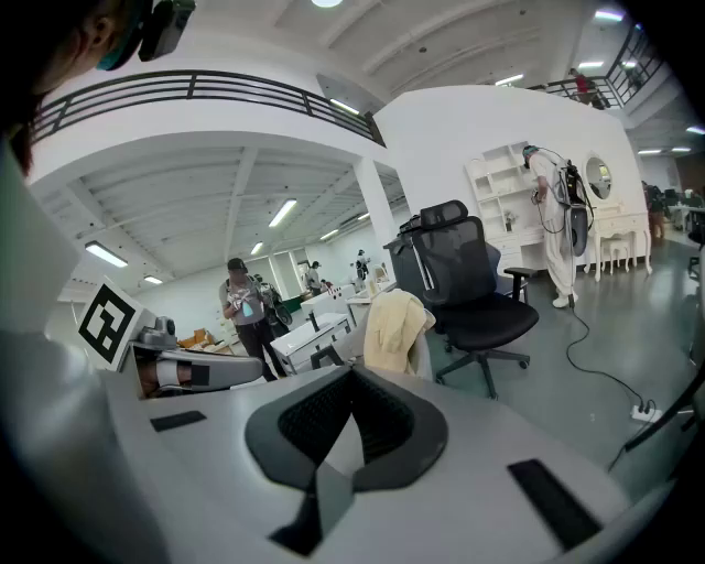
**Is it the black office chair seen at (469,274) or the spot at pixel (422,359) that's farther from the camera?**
The black office chair seen at (469,274).

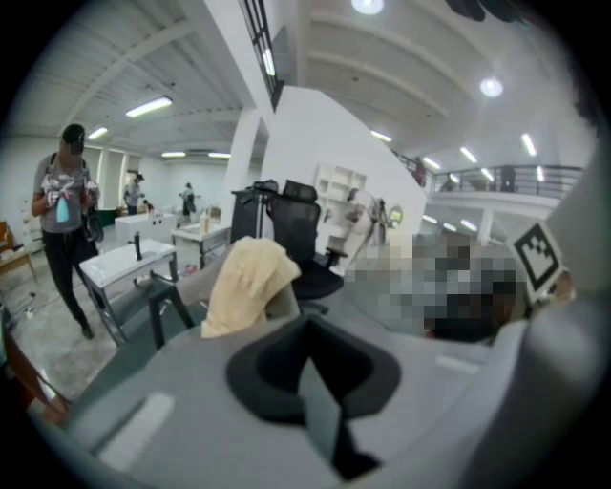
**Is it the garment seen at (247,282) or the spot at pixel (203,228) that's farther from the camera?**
The spot at pixel (203,228).

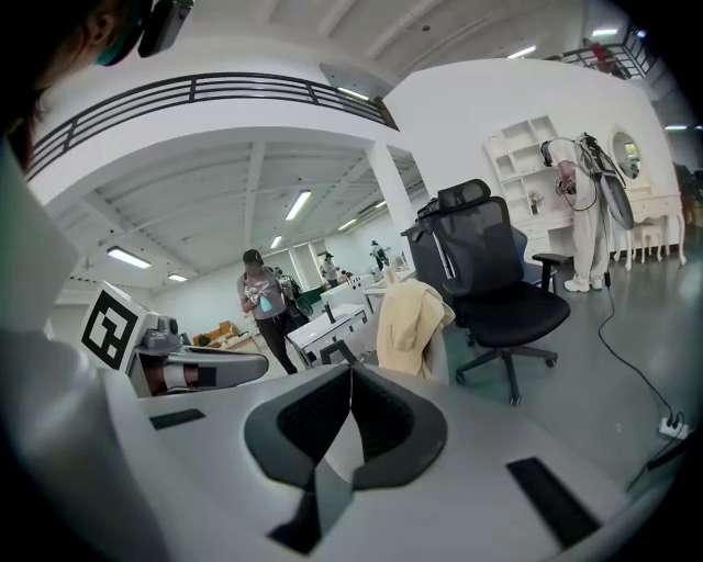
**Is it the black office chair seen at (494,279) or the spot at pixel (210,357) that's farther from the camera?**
The black office chair seen at (494,279).

